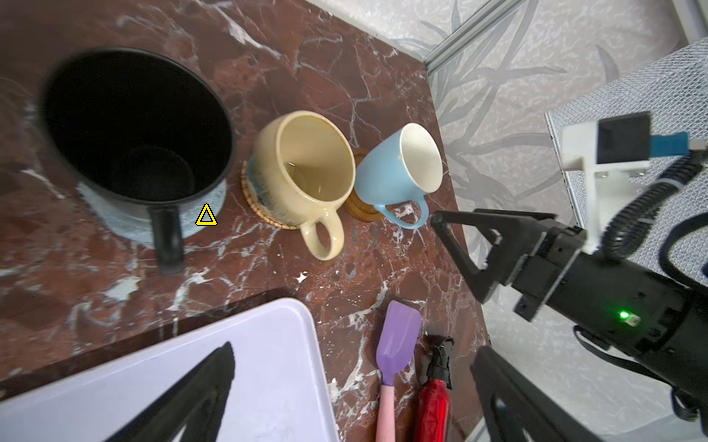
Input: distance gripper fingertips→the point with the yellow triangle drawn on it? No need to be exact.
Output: 213 mm
